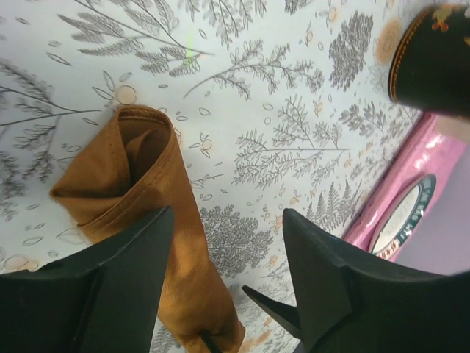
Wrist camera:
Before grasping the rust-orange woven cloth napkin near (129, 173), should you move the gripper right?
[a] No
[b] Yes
[a] No
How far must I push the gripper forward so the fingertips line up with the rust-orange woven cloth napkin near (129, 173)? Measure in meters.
0.015 meters.
